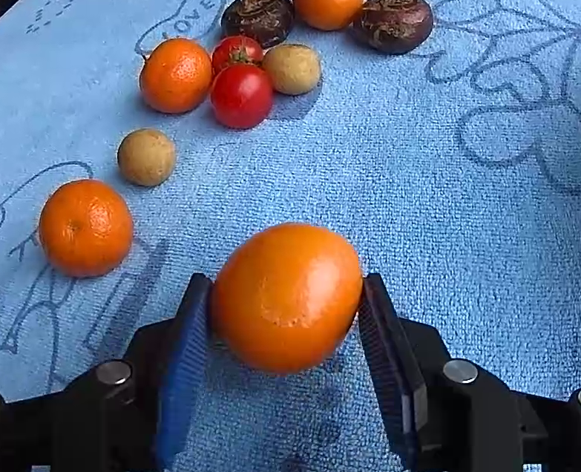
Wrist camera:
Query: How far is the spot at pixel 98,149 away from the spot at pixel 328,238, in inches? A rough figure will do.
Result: 6 in
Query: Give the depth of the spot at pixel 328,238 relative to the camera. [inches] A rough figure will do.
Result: 4 in
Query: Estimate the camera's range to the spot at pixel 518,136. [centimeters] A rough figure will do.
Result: 16 cm
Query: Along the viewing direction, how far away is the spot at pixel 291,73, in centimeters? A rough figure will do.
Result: 19 cm
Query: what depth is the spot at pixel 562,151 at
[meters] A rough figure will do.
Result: 0.15 m
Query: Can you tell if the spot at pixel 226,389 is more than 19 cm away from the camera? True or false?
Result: false
